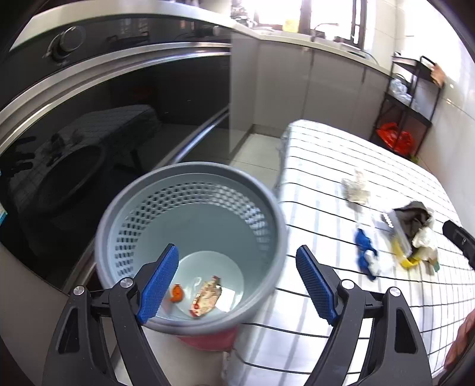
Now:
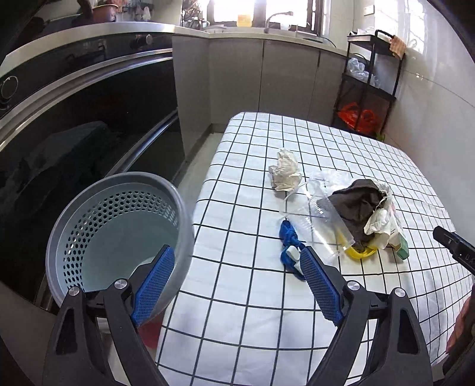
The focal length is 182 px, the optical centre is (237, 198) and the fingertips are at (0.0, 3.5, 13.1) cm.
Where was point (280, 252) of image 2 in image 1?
[357, 256]
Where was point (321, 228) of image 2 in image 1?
[382, 238]
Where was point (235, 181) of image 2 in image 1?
[313, 188]
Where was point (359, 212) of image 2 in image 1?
[411, 228]
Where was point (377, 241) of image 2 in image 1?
[421, 254]
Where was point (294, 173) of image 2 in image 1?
[363, 188]
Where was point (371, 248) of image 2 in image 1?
[416, 259]
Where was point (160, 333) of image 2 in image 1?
[253, 330]
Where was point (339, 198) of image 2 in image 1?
[400, 215]
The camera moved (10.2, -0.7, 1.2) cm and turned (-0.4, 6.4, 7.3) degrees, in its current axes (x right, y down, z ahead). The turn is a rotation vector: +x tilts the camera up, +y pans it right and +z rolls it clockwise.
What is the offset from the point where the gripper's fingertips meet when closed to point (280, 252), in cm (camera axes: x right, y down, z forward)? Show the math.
Same point in image 1: (357, 256)
Lens distortion: too large to triangulate
Estimated depth ≈ 21.9 cm
Right of the camera ≈ 5.3 cm
Down from the camera ≈ 6.8 cm
Offset = (right, down, depth) - fingertips = (5.3, 6.8, 21.9) - (0.0, 3.5, 13.1) = (5.3, 3.3, 8.8) cm
Would closing now pinch that exact spot? no
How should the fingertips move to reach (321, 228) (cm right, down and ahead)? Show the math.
Same point in image 1: (382, 238)
Lens distortion: too large to triangulate
Estimated depth ≈ 24.5 cm
Right of the camera ≈ 12.2 cm
Down from the camera ≈ 4.3 cm
Offset = (right, down, depth) - fingertips = (12.2, 4.3, 24.5) - (0.0, 3.5, 13.1) = (12.2, 0.8, 11.4) cm
Would closing now pinch that exact spot? no
